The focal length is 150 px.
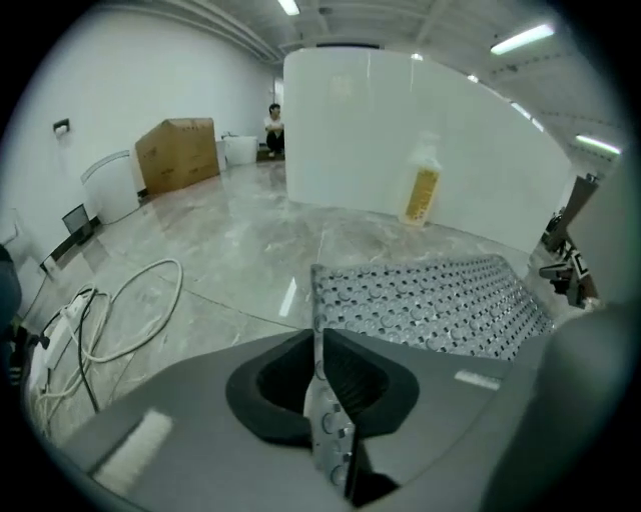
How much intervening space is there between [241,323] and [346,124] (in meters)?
0.602

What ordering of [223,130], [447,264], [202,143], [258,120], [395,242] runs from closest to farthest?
1. [447,264]
2. [395,242]
3. [202,143]
4. [223,130]
5. [258,120]

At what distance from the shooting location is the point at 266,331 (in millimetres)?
203

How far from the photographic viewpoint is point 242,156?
2.067 m

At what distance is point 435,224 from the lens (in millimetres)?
528

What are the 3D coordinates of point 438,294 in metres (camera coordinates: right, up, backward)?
(0.228, -0.076, -0.246)

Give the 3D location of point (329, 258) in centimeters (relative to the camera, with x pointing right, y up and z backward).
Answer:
(1.9, -0.7, -33.9)

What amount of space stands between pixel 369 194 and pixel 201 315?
0.599 metres

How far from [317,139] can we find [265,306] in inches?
21.18

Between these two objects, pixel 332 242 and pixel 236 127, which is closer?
pixel 332 242

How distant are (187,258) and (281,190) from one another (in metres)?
0.571

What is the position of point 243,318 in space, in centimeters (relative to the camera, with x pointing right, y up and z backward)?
(-12.2, -10.1, -21.5)

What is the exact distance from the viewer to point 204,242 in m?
0.367

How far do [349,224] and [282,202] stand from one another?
305 mm

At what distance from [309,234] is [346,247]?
4.29 inches

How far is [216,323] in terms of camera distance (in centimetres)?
20.1

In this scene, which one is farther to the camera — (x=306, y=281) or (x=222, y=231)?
(x=222, y=231)

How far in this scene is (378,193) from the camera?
51.7 centimetres

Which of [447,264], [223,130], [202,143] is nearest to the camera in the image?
[447,264]

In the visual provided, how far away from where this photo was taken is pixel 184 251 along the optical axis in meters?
0.333

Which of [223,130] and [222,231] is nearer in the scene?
[222,231]

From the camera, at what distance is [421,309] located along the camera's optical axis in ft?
0.736

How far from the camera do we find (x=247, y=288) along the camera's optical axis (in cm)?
26.2
